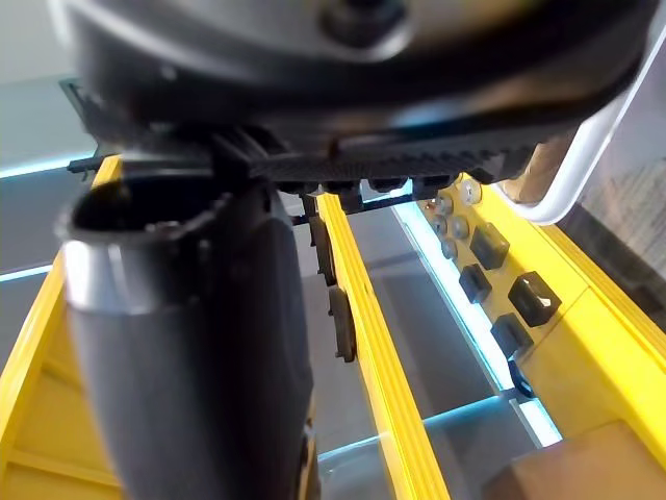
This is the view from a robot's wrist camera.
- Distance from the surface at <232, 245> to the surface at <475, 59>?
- It's about 4.7 centimeters.
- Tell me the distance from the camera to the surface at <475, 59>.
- Its depth is about 4.7 centimeters.
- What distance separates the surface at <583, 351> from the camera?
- Somewhere near 80.6 centimeters.
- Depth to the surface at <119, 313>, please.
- Roughly 4.3 centimeters from the viewpoint.
